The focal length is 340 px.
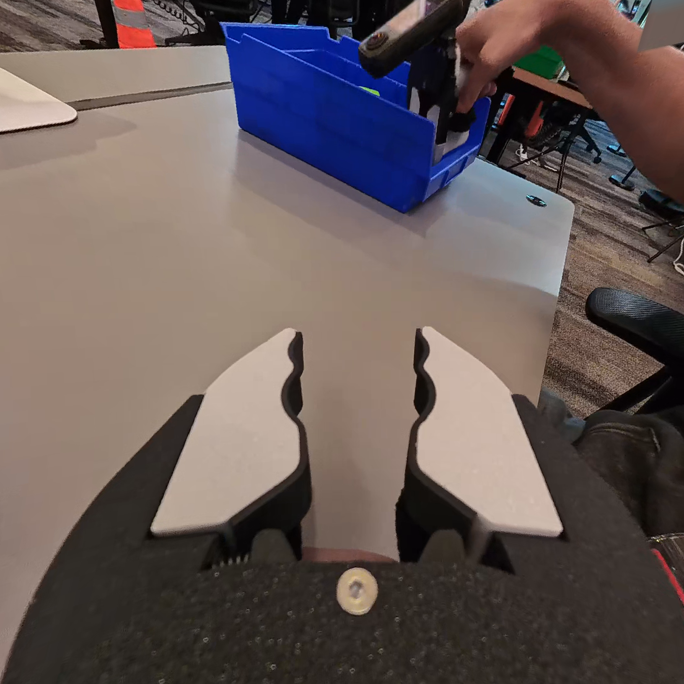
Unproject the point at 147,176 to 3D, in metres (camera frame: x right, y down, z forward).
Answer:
(-0.193, -0.164, 0.362)

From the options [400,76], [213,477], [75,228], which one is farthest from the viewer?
[400,76]

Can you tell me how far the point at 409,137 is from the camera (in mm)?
355

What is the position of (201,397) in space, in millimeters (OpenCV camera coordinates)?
(-37, 16, 92)

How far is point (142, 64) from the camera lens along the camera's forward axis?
22.36 inches

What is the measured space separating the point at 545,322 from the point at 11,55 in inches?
29.10

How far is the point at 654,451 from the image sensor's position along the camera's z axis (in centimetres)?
26.4

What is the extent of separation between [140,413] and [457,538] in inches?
7.75

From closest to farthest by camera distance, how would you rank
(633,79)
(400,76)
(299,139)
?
1. (633,79)
2. (299,139)
3. (400,76)

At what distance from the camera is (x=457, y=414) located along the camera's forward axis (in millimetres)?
83

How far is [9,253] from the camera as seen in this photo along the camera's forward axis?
262mm

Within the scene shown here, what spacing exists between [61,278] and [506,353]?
1.147 feet

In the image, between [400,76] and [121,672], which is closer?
[121,672]

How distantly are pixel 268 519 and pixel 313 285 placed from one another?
0.819 ft

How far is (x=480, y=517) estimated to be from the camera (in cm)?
5.9

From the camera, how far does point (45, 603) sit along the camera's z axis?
0.172 feet

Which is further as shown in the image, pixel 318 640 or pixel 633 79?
pixel 633 79

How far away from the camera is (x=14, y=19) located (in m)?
2.540

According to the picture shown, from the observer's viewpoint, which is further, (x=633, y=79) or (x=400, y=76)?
(x=400, y=76)

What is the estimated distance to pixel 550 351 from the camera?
1.360 meters

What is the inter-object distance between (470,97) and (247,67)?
0.264 metres

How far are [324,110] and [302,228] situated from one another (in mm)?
149

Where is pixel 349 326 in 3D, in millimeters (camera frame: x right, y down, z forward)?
(8, -11, 276)
